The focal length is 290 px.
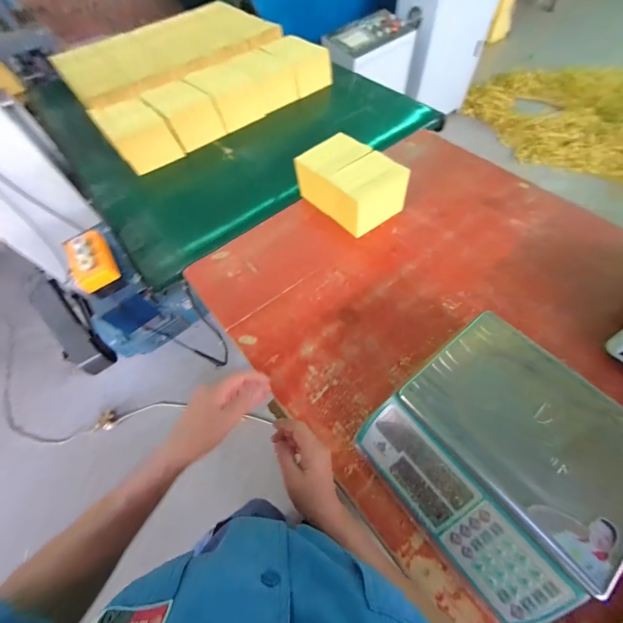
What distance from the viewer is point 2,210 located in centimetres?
101.8

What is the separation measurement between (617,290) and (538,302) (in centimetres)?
14.7

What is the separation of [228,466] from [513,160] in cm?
267.1

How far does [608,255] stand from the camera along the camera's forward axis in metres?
0.626

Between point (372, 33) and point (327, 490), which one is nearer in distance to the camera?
point (327, 490)

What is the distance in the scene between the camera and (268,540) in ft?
0.940

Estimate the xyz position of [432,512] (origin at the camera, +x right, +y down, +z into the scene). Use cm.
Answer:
(17.1, 28.4, 40.2)

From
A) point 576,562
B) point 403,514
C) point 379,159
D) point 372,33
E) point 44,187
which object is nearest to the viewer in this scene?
point 576,562

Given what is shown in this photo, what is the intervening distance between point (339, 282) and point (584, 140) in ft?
8.217

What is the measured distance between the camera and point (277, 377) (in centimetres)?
56.0

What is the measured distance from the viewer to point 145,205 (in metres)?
0.908

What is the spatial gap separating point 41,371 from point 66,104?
1254 millimetres

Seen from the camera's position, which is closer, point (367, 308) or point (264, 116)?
point (367, 308)

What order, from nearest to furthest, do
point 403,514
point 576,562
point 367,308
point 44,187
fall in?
1. point 576,562
2. point 403,514
3. point 367,308
4. point 44,187

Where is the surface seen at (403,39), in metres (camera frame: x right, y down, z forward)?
(0.552, -1.629, 1.713)

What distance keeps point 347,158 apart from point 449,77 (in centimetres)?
225.0

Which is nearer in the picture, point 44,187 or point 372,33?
point 44,187

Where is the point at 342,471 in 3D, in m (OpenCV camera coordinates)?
(0.052, 0.267, 0.476)

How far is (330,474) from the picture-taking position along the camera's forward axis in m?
0.388

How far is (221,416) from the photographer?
338mm

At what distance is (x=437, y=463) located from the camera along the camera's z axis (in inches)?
16.21

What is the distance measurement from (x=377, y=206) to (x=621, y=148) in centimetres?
232.8

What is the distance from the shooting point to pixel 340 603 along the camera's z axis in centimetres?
22.5
